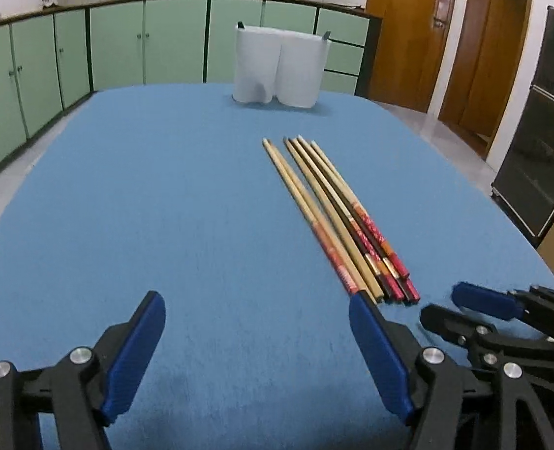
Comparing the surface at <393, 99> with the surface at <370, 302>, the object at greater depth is the surface at <393, 99>.
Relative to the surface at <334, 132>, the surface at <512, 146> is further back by 867 millimetres.
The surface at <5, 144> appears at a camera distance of 1038 millimetres.
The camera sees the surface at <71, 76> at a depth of 1549 millimetres.
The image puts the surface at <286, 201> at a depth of 264 millimetres.
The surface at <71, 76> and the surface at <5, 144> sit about 805 millimetres from each other.
